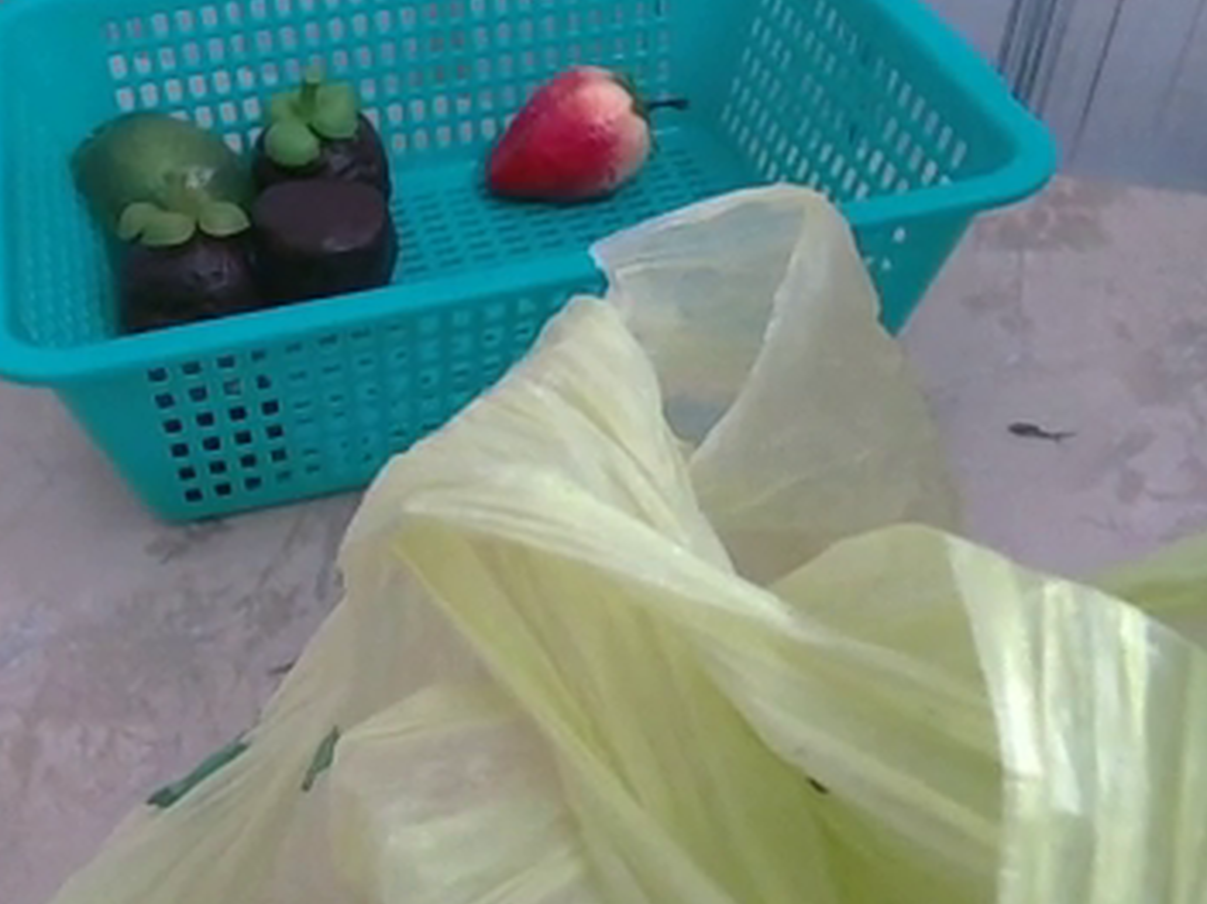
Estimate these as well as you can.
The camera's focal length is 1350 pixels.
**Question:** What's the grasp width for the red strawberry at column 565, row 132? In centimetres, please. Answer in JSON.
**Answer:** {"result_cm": 5.5}

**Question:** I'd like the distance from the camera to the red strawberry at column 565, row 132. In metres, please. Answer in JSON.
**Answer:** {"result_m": 0.574}

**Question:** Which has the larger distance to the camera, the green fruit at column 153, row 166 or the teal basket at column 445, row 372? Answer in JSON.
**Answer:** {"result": "green fruit"}

